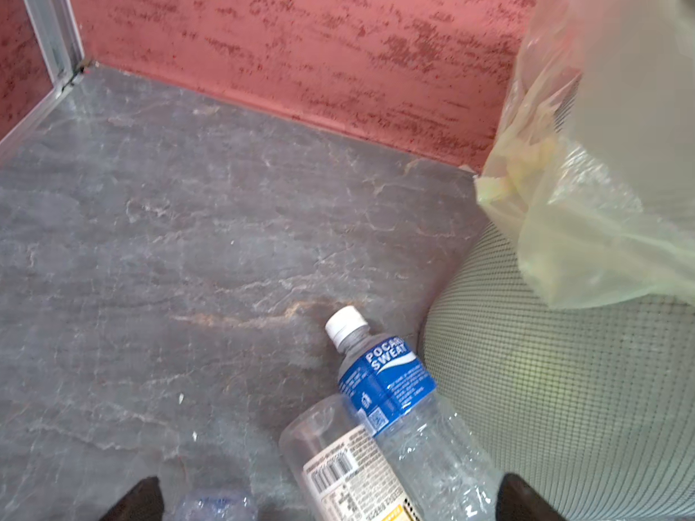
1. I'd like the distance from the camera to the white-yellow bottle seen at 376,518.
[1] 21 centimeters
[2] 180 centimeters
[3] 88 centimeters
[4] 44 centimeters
1
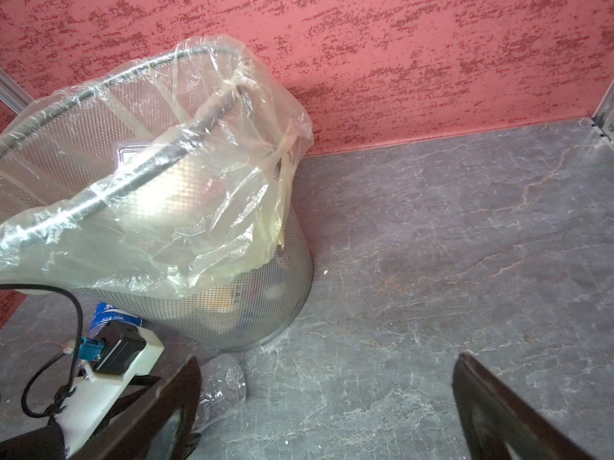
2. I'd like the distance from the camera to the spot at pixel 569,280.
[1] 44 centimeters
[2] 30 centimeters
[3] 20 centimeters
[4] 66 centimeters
2
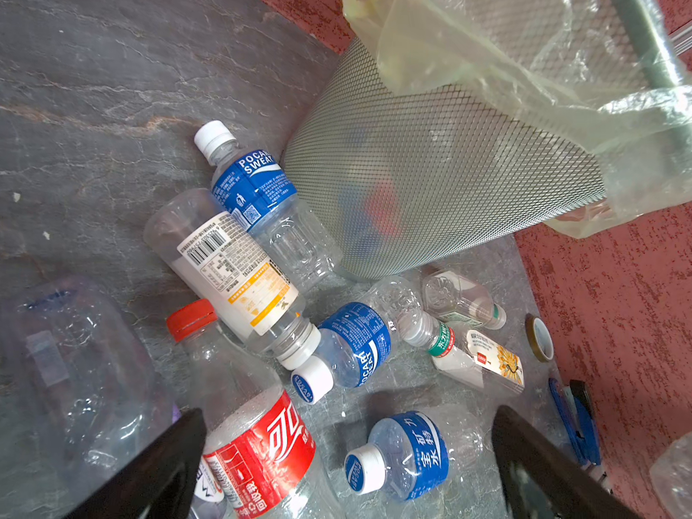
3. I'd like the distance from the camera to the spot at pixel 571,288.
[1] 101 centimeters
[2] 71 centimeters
2
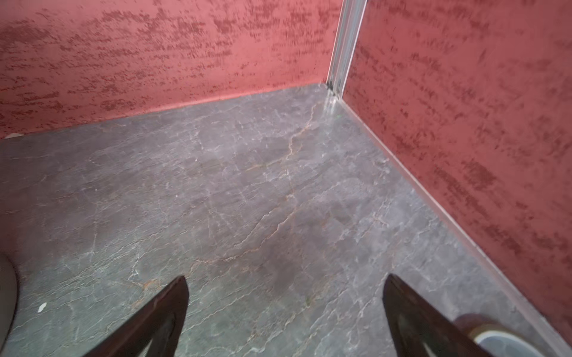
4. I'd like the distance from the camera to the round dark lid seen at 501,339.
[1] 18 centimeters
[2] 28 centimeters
1
